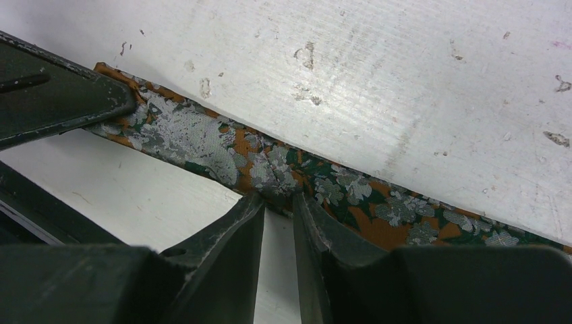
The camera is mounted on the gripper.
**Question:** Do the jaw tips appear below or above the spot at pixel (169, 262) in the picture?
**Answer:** above

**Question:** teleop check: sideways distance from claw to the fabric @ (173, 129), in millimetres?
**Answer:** 56 left

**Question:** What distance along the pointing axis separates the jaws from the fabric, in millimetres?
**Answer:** 32

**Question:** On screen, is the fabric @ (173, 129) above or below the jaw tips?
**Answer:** above

